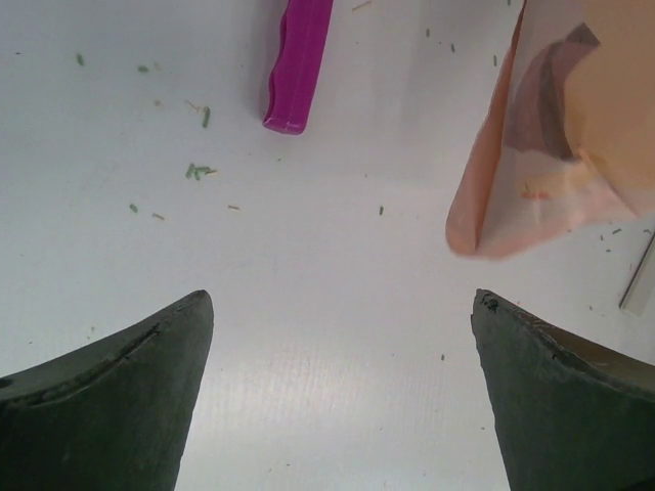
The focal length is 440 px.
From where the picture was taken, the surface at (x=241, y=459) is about 10.2 in away.
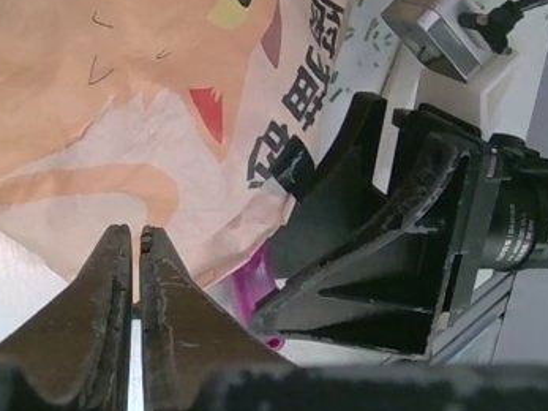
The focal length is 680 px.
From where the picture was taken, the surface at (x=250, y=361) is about 3.1 in away.
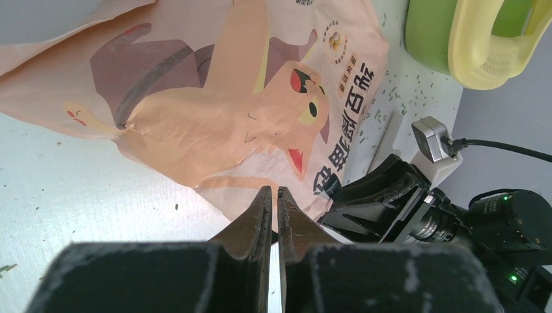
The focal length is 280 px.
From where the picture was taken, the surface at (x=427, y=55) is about 14.9 in away.
